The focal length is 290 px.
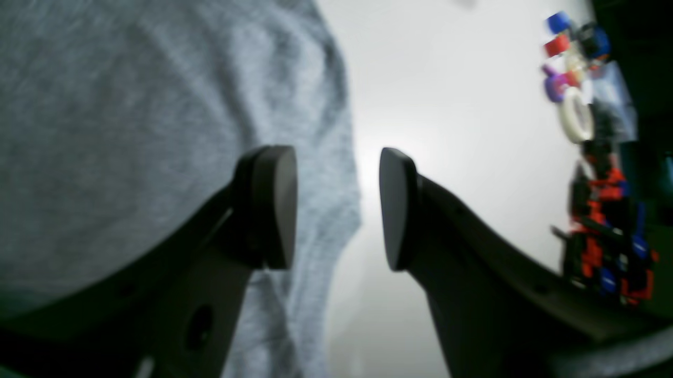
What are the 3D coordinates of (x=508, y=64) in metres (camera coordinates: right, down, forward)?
(0.288, -0.210, 0.483)

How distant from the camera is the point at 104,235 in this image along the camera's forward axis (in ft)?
0.519

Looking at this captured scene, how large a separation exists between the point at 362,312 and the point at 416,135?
7.56 inches

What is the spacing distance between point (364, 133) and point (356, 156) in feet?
0.085

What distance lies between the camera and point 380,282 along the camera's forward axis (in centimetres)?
26.1

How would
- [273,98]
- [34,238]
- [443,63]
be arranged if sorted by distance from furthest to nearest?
[443,63] > [273,98] > [34,238]

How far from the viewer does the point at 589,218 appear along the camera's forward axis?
0.497 m

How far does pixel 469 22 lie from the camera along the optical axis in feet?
1.422

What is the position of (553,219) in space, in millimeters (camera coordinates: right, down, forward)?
(362, 50, 481)

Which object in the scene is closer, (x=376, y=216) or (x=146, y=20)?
(x=146, y=20)

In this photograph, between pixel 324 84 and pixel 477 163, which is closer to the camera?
pixel 324 84

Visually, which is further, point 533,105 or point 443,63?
point 533,105

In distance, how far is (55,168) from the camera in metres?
0.151

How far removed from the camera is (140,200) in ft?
0.557

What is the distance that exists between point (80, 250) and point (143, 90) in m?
0.100

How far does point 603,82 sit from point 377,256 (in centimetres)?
73.8

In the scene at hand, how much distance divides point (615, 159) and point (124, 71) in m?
0.869

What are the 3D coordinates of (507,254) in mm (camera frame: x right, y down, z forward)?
(37, 14, 63)

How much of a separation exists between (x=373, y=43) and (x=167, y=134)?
22.3cm

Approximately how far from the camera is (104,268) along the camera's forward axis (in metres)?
0.156

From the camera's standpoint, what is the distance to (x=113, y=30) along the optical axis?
17.4cm

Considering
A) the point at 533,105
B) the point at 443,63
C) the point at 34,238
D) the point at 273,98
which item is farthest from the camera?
the point at 533,105

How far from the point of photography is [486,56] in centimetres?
44.4
